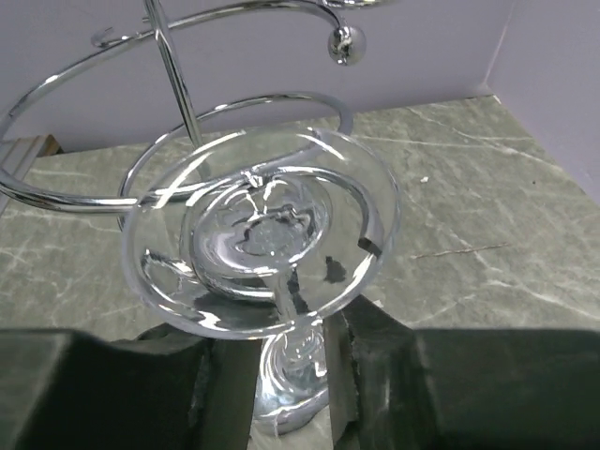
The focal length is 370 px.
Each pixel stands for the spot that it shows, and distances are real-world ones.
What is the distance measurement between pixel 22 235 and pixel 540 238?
0.588 metres

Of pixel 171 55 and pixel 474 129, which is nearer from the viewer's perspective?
pixel 171 55

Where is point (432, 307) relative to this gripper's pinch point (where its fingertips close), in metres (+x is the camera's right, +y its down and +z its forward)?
(0.120, 0.059, 0.187)

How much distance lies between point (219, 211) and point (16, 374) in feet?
0.215

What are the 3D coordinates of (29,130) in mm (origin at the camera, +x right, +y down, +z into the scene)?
(-428, -142, 563)

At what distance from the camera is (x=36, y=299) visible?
373mm

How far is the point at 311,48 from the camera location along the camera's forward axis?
0.526m

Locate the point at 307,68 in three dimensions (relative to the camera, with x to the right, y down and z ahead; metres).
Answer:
(0.000, -0.228, 0.545)

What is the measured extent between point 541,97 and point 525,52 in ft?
0.250

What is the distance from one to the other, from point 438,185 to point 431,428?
1.467 ft

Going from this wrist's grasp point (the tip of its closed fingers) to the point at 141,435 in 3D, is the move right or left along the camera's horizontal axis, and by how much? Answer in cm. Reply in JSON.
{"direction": "left", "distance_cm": 1.6}

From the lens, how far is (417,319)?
33.0cm

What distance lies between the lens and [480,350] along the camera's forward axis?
0.032 meters

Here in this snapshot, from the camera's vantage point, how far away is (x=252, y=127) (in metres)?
0.588

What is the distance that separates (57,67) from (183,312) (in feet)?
1.878

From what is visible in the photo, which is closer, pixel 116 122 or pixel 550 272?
pixel 550 272

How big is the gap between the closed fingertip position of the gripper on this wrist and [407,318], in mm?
216

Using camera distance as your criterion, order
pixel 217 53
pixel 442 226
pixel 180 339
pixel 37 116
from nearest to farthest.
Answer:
1. pixel 180 339
2. pixel 442 226
3. pixel 217 53
4. pixel 37 116

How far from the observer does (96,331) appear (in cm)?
34.4

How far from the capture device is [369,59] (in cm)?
55.0

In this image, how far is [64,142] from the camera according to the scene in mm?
581

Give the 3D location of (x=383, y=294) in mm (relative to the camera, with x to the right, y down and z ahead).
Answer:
(73, 68, 349)

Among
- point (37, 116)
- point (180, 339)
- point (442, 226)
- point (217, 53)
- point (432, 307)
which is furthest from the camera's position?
point (37, 116)

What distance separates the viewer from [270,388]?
29.5 cm

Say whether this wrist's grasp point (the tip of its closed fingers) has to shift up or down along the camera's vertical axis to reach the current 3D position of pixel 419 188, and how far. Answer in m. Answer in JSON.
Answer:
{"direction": "up", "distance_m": 0.059}
